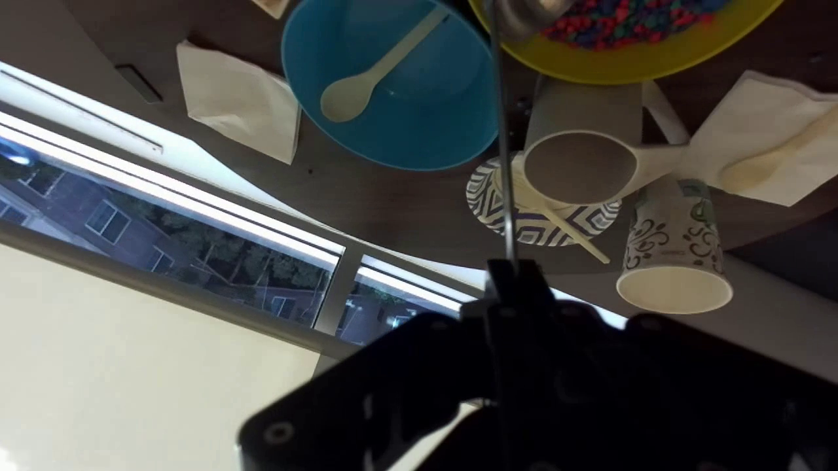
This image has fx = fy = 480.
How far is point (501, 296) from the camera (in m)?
0.14
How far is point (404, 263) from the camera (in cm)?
115.1
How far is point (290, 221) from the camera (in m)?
1.10
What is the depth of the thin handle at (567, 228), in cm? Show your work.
Physical size ≈ 9.2 cm
Edge pixels: (542, 208), (609, 262)
Size in the image = sqrt((609 - 542)^2 + (262 - 208)^2) = 86 px
Distance = focal length * physical size / size in the image = 480 * 9.2 / 86 = 51.3 cm
